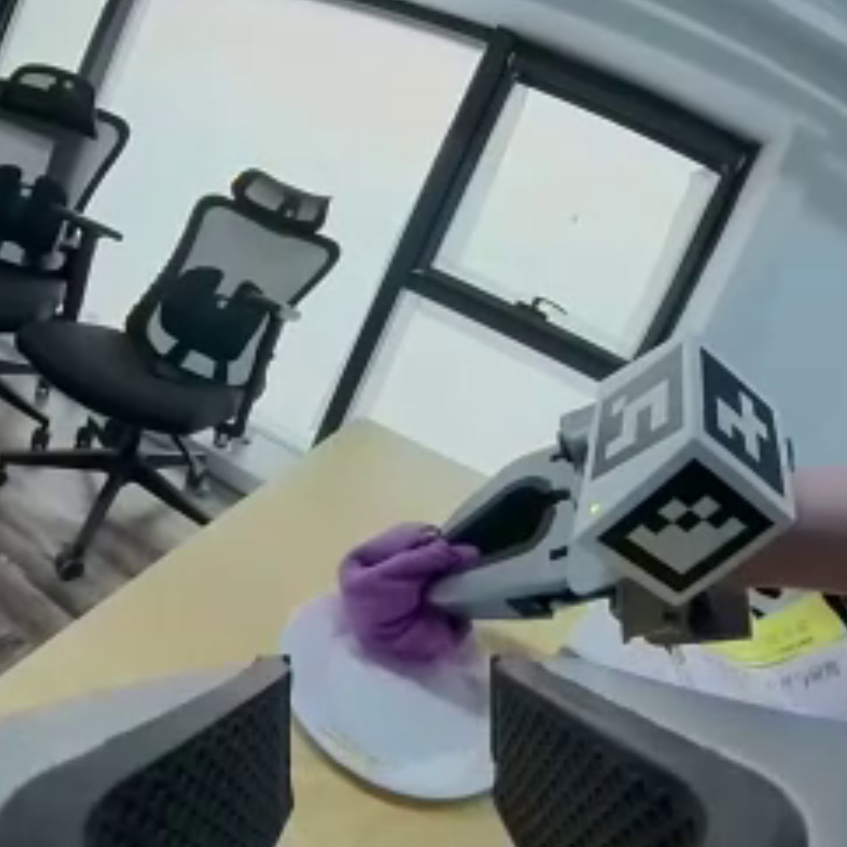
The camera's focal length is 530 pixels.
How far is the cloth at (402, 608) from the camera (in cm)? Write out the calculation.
Actual size ~ 8.1 cm
Edge pixels: (395, 658), (414, 526)
Size in pixels = sqrt((414 - 395)**2 + (658 - 526)**2) = 133 px
Distance = focal length * actual size / size in pixels = 530 * 8.1 / 133 = 32.3 cm
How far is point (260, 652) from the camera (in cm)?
28.4
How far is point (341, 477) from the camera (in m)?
0.527
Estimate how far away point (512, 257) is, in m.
1.776
